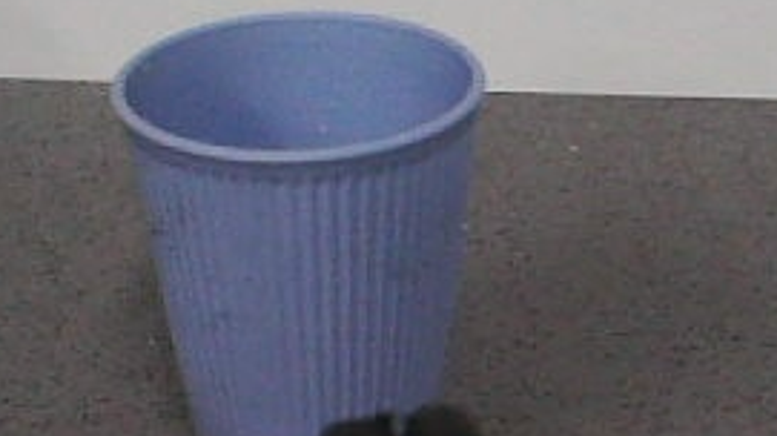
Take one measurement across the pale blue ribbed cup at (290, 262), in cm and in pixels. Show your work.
Physical size ≈ 6.7 cm
Endpoints: (164, 294), (462, 220)
Size in pixels = sqrt((462 - 164)^2 + (294 - 220)^2) = 307 px
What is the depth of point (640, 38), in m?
0.550
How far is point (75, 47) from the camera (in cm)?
58.2
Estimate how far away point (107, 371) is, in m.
0.394
